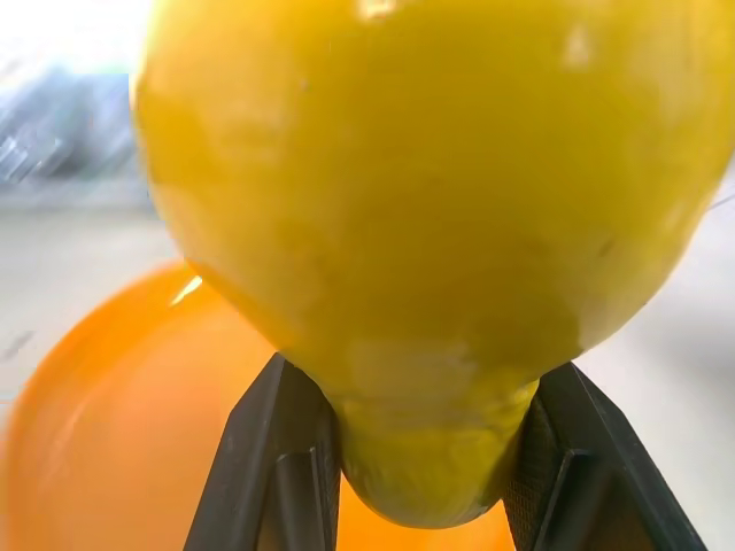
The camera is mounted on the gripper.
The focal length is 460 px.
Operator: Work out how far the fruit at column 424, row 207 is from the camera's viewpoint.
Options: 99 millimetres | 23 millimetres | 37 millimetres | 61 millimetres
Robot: 61 millimetres
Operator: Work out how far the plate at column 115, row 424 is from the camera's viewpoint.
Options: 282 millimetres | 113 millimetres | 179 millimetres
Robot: 179 millimetres
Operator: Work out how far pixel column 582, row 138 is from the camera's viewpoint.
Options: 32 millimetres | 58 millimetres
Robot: 58 millimetres
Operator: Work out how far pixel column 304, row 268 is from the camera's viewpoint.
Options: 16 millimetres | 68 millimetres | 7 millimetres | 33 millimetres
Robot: 68 millimetres
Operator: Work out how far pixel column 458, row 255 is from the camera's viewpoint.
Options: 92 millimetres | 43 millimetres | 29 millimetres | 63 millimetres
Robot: 63 millimetres
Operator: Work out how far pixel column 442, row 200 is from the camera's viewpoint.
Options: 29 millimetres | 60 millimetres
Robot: 60 millimetres
